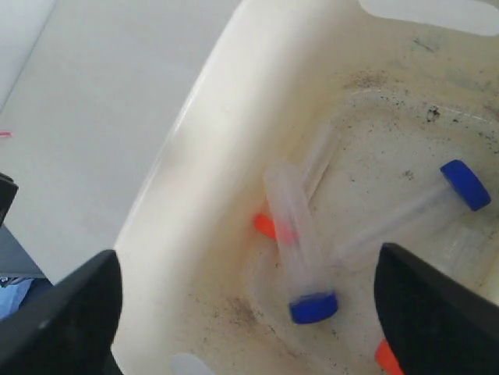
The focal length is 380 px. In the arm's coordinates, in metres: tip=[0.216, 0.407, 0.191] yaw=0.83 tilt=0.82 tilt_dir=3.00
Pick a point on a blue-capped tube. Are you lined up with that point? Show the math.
Blue-capped tube: pixel (299, 249)
Going straight down, the gripper lands at: (379, 283)
Error right in the picture: about -0.060 m
Error up in the picture: about 0.025 m
Picture right, in the arm's axes = (cos(yaw), sin(yaw)) = (cos(0.83), sin(0.83)) = (0.675, 0.738)
Picture up, in the arm's axes = (-sin(yaw), cos(yaw)) = (-0.738, 0.675)
Move = error right * picture right + error up * picture up = -0.060 * (0.675, 0.738) + 0.025 * (-0.738, 0.675) = (-0.059, -0.027) m
Goal = tip + move = (0.216, 0.407) + (-0.059, -0.027) = (0.157, 0.380) m
Distance to move = sqrt((-0.059)^2 + (-0.027)^2) = 0.065 m
Lined up (within 0.02 m)? 0.065 >= 0.02, so no
